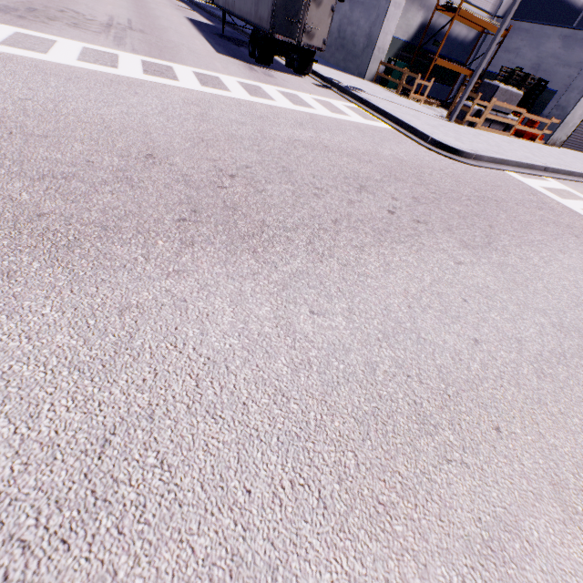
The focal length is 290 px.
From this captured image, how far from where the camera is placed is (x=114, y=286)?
239cm

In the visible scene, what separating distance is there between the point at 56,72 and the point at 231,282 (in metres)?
6.73

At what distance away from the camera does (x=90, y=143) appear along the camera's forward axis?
405 centimetres

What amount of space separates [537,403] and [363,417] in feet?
5.83

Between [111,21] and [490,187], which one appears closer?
[490,187]

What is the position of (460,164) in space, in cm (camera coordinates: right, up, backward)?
(518, 389, -893)

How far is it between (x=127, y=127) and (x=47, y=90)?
1.78 m

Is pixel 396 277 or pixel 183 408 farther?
pixel 396 277

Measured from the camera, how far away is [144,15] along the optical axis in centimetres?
1681

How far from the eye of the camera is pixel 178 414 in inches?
71.1

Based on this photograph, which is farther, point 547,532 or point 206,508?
point 547,532

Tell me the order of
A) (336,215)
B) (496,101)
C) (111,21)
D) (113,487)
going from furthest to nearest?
(496,101), (111,21), (336,215), (113,487)

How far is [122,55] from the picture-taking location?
8.33m

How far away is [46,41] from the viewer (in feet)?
24.2

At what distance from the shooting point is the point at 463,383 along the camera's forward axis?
2.56 meters

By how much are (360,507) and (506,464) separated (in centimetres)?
123

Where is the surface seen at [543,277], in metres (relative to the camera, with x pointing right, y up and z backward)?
(3.93, 0.22, -4.55)

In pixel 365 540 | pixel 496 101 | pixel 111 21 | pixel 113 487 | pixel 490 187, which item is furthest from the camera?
pixel 496 101

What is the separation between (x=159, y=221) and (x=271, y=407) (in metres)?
2.34

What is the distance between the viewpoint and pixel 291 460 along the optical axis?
1775mm

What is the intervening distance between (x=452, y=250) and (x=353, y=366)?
10.0ft

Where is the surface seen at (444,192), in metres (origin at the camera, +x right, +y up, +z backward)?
(3.40, 2.19, -6.46)

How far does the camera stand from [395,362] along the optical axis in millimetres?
2549
